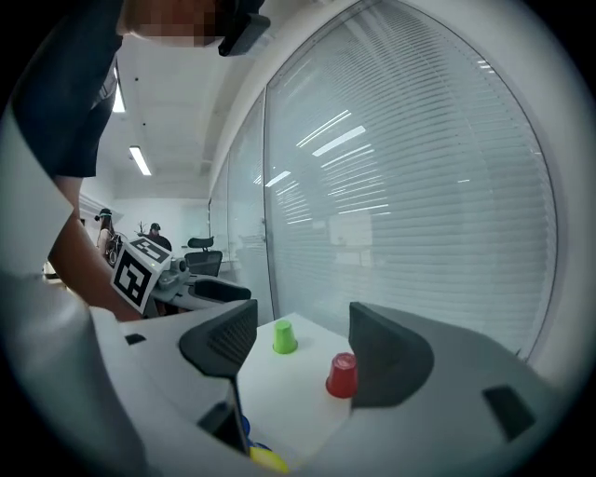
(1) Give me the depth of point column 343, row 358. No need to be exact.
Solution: 22 centimetres
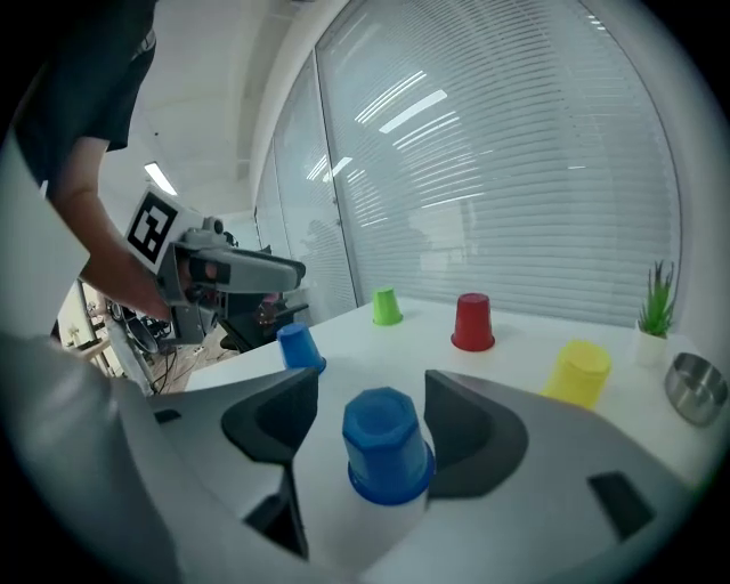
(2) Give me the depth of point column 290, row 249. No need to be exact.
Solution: 162 centimetres
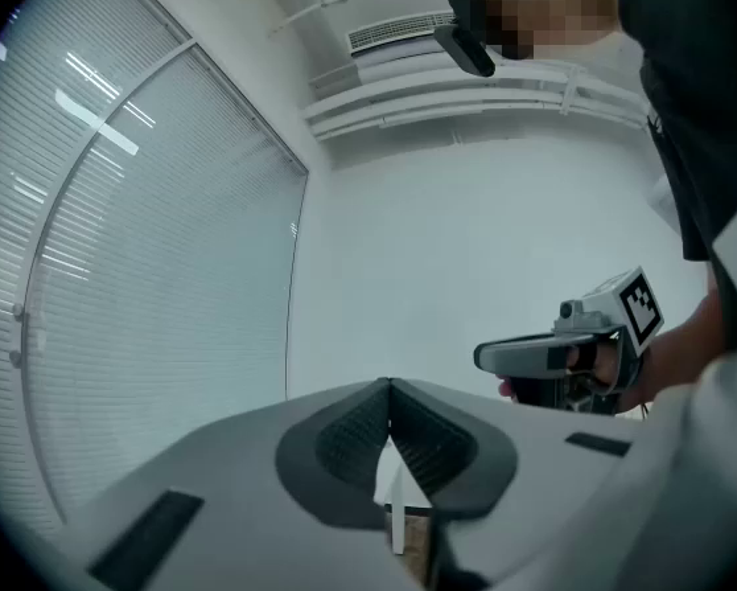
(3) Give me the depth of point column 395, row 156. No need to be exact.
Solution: 130 centimetres
